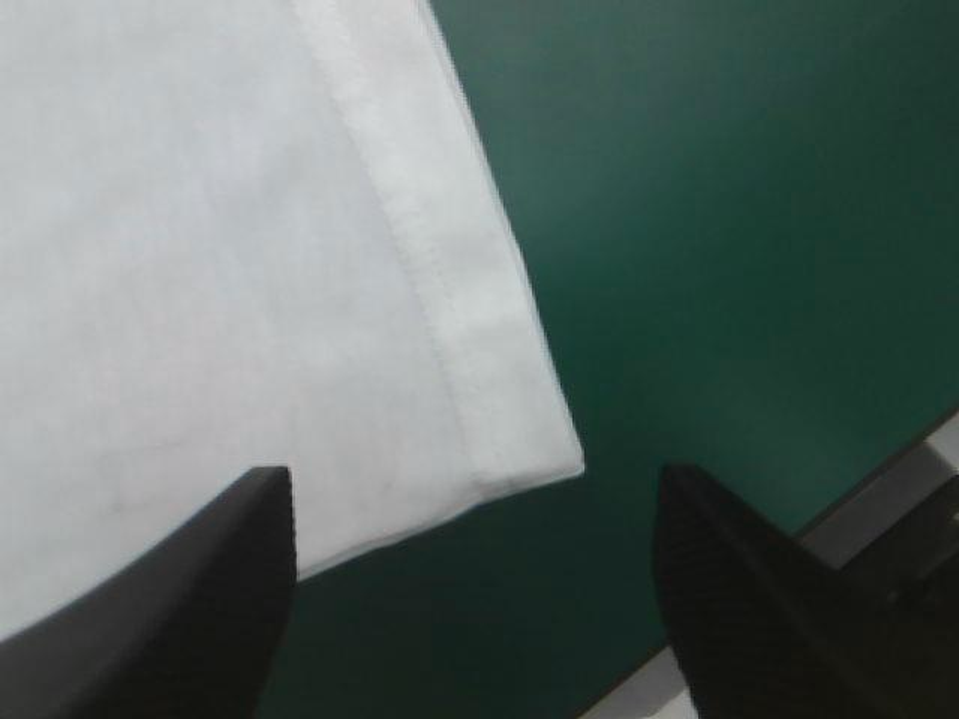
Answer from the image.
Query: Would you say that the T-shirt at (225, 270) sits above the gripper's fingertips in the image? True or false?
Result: true
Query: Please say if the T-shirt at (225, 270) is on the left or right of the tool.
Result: left
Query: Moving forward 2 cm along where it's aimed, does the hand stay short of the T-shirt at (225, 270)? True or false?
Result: true
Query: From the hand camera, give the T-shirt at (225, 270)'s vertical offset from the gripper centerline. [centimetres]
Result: 2.8 up
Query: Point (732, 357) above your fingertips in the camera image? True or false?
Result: true
